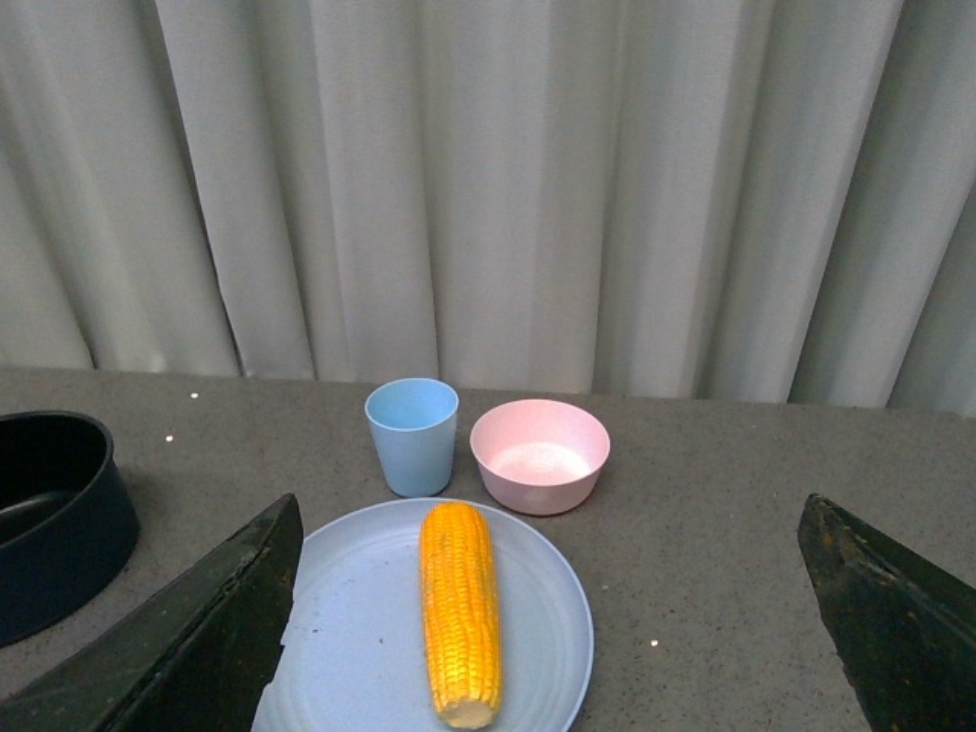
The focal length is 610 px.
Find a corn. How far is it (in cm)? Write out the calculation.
Position in the image: (459, 590)
Opposite edges: (423, 618), (497, 612)
Span in pixels = √((497 − 423)² + (618 − 612)²) = 74 px
True span ≈ 4.7 cm
Depth = focal length × true span ÷ span in pixels = 610 × 4.7 ÷ 74 = 38.7 cm
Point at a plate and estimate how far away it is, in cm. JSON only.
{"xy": [351, 674], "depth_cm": 38.2}
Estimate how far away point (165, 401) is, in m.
0.664
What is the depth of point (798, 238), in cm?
58.0
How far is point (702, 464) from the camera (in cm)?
57.1
